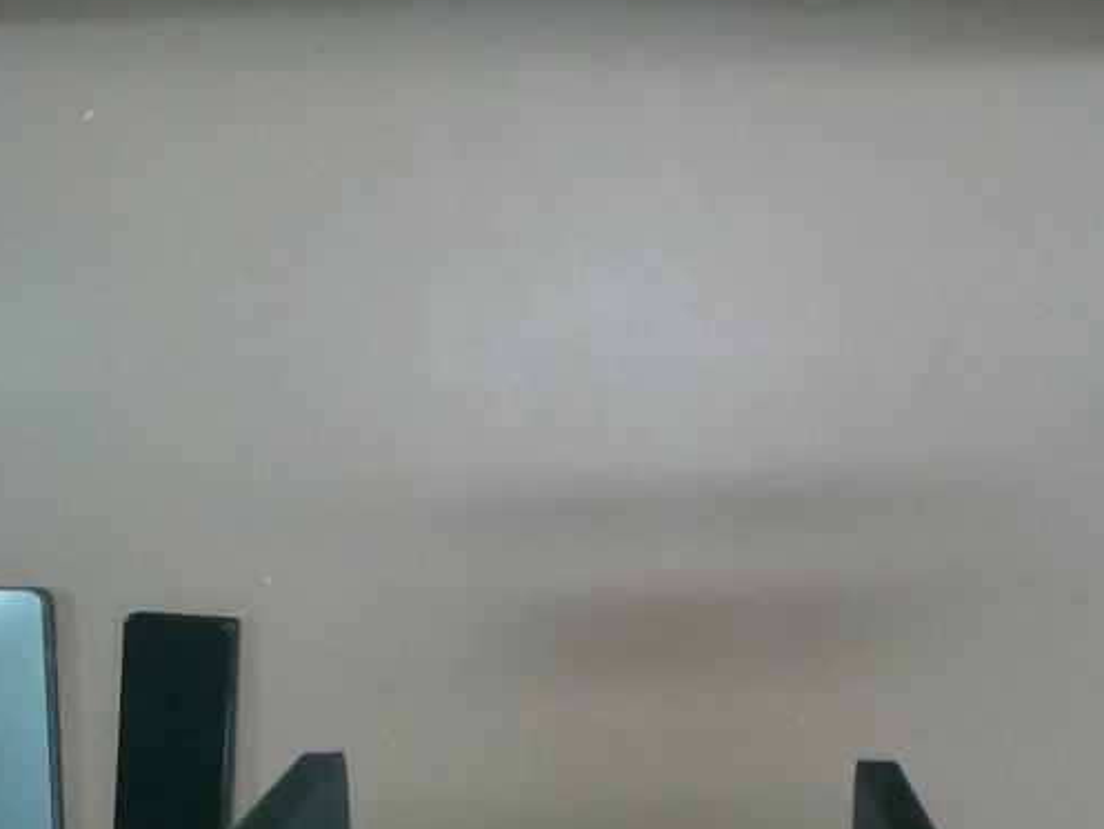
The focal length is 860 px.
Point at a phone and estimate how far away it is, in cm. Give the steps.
Location: (178, 723)
Opposite edges: (120, 728), (233, 734)
Span in the image = √((233 − 120)² + (734 − 728)²) = 113 px
Actual span ≈ 7.4 cm
Depth = focal length × actual span ÷ span in the image = 860 × 7.4 ÷ 113 = 56.3 cm
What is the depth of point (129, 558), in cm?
56.2
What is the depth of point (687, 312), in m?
0.559
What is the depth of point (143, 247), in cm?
54.6
